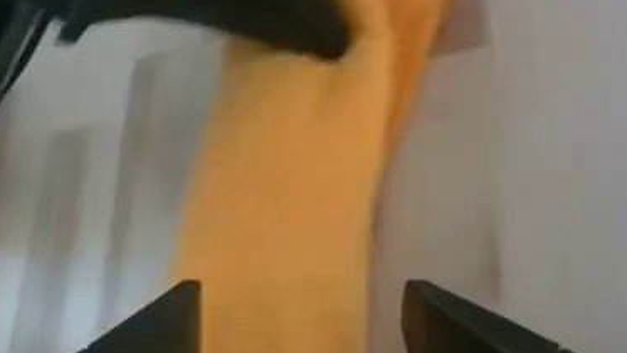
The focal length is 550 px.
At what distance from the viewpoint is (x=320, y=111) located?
0.515 feet

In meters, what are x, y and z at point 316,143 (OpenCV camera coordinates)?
(0.000, -0.009, 0.155)

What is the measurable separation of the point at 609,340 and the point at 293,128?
0.092 metres

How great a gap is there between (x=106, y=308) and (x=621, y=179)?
6.20 inches

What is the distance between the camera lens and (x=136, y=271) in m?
0.183

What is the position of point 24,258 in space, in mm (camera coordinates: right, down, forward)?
(-117, 33, 207)

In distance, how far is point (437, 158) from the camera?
15.6cm

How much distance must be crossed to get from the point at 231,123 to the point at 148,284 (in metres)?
0.063

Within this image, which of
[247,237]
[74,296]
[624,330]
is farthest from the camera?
[74,296]

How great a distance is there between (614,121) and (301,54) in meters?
0.081

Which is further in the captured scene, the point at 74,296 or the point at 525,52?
the point at 74,296

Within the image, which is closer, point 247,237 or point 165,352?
point 165,352

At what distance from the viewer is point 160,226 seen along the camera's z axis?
0.186 meters

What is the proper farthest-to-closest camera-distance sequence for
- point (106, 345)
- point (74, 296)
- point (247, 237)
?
1. point (74, 296)
2. point (247, 237)
3. point (106, 345)

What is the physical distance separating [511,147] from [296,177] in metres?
0.057

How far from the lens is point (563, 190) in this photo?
14.0cm

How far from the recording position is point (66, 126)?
0.734ft

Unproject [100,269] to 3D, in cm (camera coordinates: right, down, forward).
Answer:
(-7.8, 3.4, 19.0)

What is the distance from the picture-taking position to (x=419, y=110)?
6.42 inches

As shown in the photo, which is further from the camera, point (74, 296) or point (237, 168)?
point (74, 296)

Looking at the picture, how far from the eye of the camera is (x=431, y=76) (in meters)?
0.165

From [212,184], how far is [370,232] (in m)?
0.048

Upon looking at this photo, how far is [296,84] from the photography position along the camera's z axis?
0.526 feet
